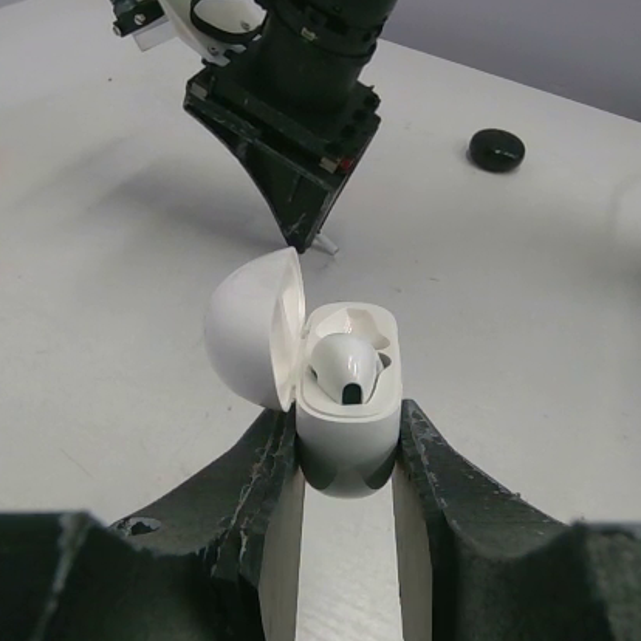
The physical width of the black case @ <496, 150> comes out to 5 centimetres.
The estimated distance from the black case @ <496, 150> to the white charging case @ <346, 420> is 47 centimetres.
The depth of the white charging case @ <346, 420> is 11 centimetres.
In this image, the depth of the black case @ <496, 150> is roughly 52 centimetres.
